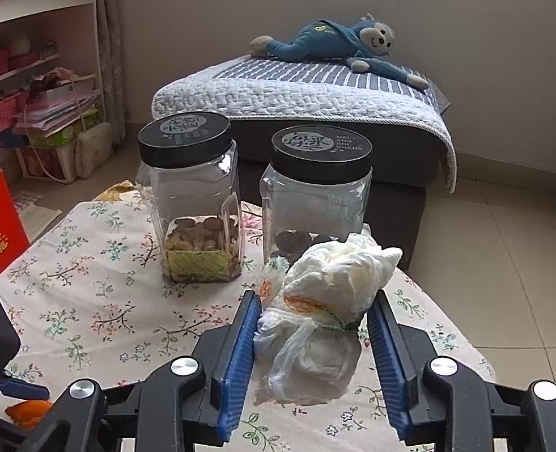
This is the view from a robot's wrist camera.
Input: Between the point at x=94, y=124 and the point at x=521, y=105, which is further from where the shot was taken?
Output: the point at x=94, y=124
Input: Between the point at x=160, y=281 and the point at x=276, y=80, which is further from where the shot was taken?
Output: the point at x=276, y=80
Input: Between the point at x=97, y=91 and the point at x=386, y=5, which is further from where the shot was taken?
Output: the point at x=97, y=91
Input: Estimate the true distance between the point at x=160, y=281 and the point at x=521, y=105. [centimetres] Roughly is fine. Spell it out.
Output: one hundred twenty-two centimetres
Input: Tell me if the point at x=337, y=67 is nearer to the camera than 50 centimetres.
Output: nope
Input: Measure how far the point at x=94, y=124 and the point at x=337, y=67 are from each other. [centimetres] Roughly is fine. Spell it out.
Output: ninety-one centimetres
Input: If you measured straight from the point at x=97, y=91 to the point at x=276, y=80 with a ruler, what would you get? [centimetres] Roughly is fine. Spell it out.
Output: eighty-eight centimetres
